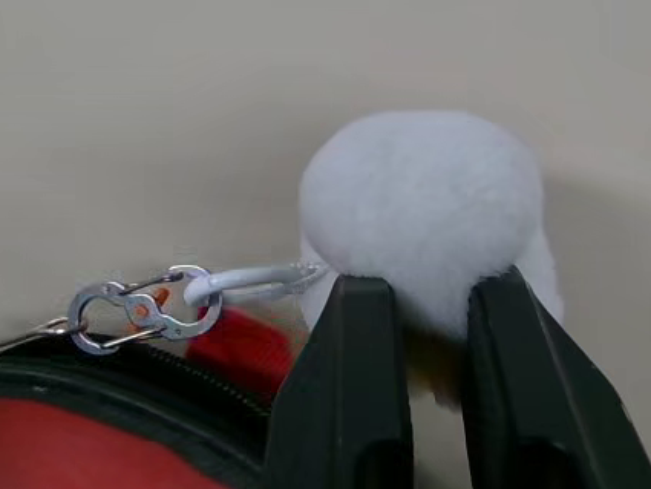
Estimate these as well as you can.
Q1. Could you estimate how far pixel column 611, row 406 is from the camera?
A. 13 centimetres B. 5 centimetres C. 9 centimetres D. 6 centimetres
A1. D

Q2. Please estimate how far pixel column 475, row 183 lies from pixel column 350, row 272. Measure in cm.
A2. 2 centimetres.

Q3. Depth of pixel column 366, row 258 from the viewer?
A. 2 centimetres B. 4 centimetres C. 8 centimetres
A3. C

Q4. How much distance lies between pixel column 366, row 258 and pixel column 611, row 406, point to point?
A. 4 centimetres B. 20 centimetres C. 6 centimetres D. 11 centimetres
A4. A

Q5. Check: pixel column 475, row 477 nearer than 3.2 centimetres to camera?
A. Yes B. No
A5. B

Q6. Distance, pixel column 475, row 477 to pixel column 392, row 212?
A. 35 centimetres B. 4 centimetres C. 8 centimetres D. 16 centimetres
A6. B

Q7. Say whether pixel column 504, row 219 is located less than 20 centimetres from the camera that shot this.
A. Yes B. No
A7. A

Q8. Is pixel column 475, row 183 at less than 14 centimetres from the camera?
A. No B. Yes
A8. B

